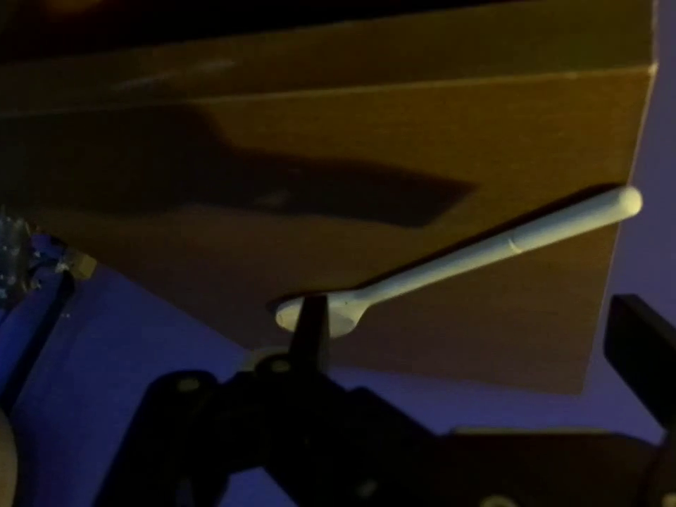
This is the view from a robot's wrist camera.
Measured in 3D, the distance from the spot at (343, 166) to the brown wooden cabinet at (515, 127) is 7 cm.
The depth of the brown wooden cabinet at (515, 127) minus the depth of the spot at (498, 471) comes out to 9 cm.
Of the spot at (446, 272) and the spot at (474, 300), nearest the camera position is the spot at (446, 272).
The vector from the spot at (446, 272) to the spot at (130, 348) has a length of 54 cm.
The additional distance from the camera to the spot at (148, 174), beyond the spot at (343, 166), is 5 cm.
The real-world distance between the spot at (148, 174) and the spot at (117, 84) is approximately 5 cm.
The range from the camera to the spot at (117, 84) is 22 cm.
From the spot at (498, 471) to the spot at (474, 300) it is 24 cm.
